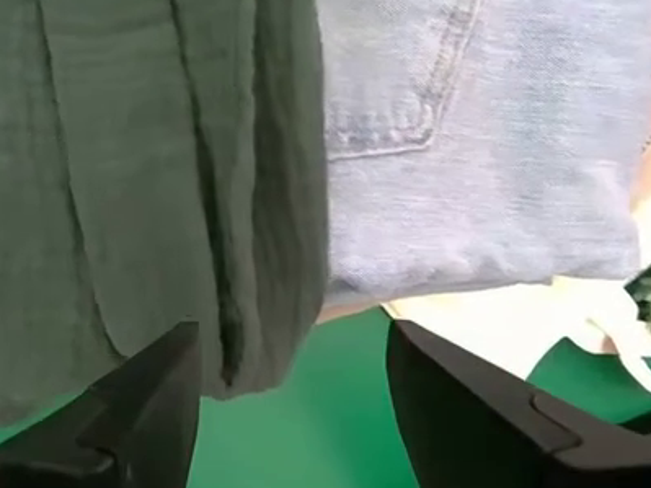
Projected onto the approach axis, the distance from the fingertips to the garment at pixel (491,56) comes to 5.0 inches.
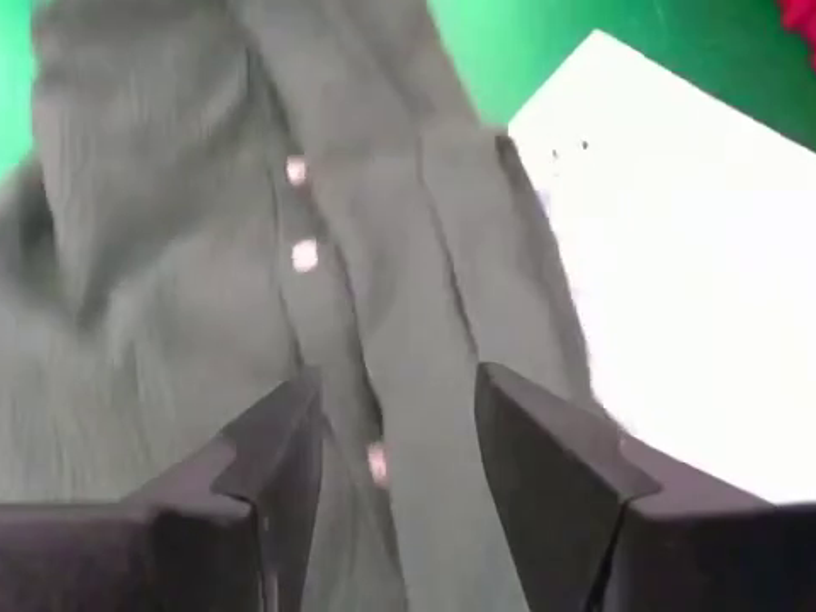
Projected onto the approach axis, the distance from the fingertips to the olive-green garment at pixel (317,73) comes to 9.9 inches.
